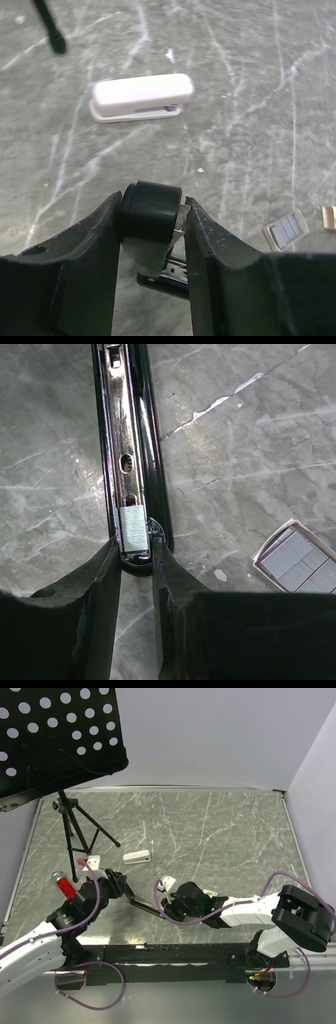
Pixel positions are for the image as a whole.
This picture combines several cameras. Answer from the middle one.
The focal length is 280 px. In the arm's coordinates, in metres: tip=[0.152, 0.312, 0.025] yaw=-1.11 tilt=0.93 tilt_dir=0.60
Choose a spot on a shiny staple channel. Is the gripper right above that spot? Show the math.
Shiny staple channel: pixel (126, 449)
Spot straight below the gripper: (136, 545)
Offset right in the picture ≈ -0.006 m
Offset up in the picture ≈ 0.052 m
Picture right, in the arm's axes = (cos(yaw), sin(yaw)) = (cos(-1.11), sin(-1.11)) = (0.445, -0.896)
Picture up, in the arm's axes = (-sin(yaw), cos(yaw)) = (0.896, 0.445)
Move = offset right · picture right + offset up · picture up = -0.006 · (0.445, -0.896) + 0.052 · (0.896, 0.445) = (0.044, 0.029) m
Goal = tip + move = (0.152, 0.312) + (0.044, 0.029) = (0.196, 0.341) m
Length of the move = √(0.044² + 0.029²) = 0.053 m
Lined up (within 0.02 m)? 0.053 ≥ 0.02, so no
